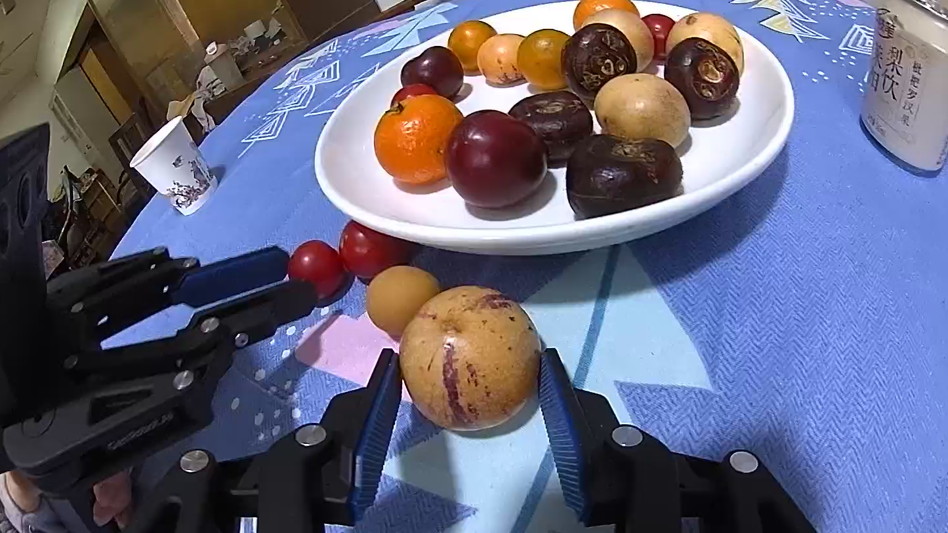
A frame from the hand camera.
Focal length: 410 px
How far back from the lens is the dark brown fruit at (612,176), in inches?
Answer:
5.0 inches
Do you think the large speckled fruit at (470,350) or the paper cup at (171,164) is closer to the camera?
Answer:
the large speckled fruit
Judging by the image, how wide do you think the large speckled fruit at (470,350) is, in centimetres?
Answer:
4.0 centimetres
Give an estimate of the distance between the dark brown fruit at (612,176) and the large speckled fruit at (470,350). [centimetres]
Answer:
7.3 centimetres
